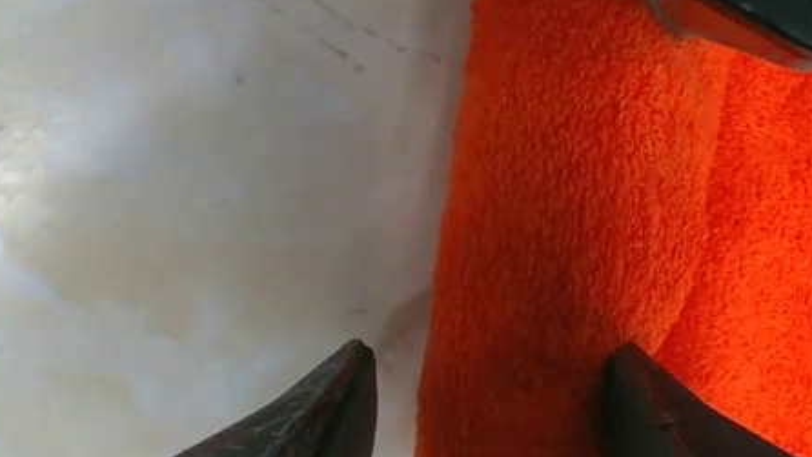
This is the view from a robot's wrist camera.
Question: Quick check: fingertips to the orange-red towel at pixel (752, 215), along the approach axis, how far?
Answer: 1.3 in

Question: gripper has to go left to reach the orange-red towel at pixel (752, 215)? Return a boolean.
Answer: false

